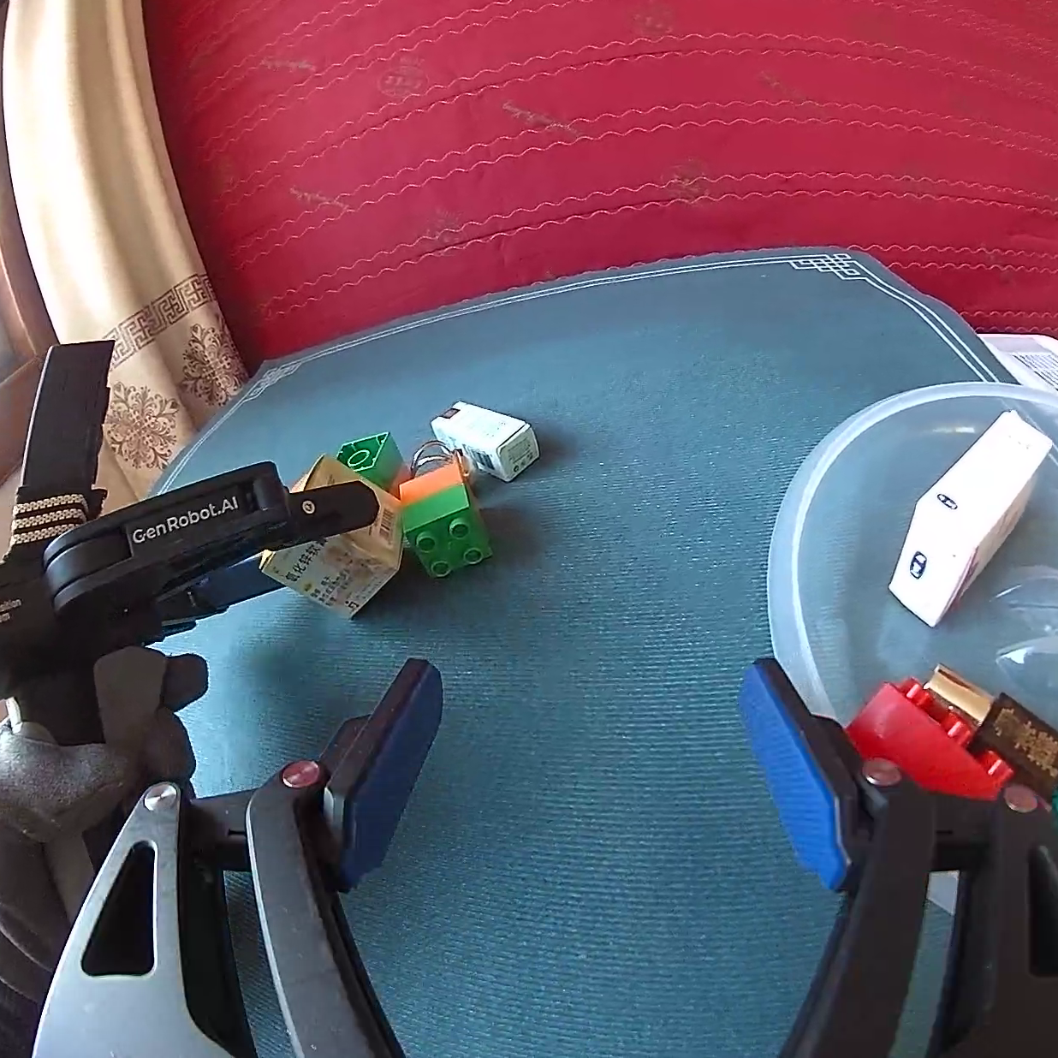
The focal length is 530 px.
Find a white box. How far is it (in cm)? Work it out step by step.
Location: (497, 442)
Edges: (473, 465), (496, 412)
Span in the image = √((496 − 473)² + (465 − 412)²) = 58 px
Real span ≈ 3.1 cm
Distance from the camera = focal length × real span / span in the image = 530 × 3.1 / 58 = 28.3 cm
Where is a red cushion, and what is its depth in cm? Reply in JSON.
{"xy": [393, 128], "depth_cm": 48.0}
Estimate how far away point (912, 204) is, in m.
0.496
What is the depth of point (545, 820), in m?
0.145
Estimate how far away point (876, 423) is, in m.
0.187
